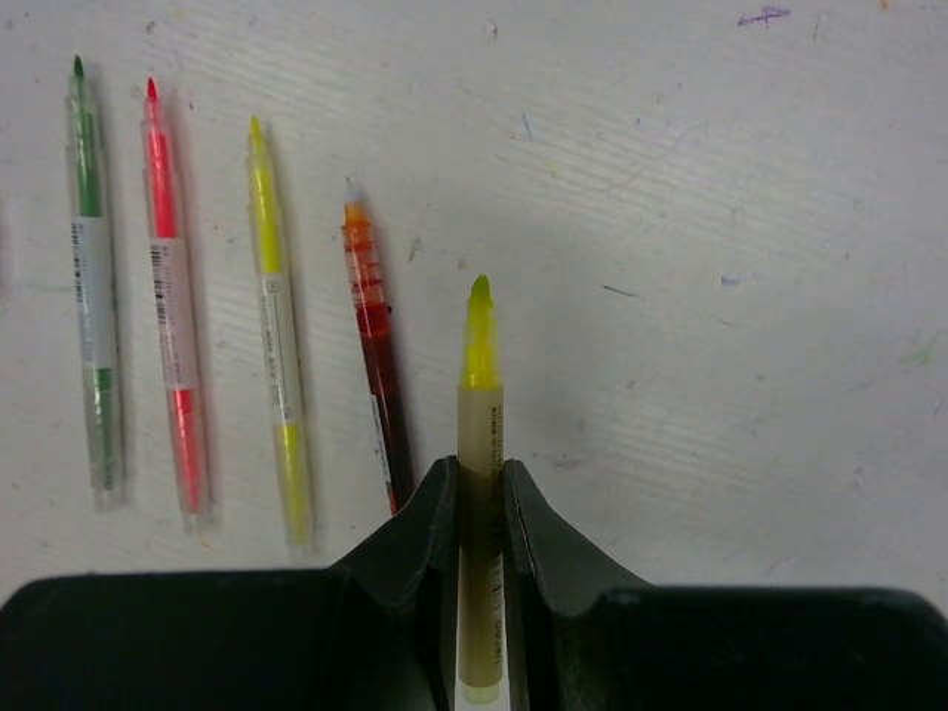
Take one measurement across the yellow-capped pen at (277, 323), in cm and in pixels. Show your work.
Physical size ≈ 14.3 cm
Endpoints: (256, 118), (302, 553)
Size in pixels = √((302 − 256)² + (553 − 118)²) = 437 px
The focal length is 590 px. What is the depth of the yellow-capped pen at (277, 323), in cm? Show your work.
Depth = focal length × physical size / size in pixels = 590 × 14.3 / 437 = 19.3 cm
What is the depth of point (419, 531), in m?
0.10
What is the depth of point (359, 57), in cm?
16.7
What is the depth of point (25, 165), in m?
0.18
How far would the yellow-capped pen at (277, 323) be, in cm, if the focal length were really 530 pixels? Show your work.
Depth = focal length × physical size / size in pixels = 530 × 14.3 / 437 = 17.3 cm
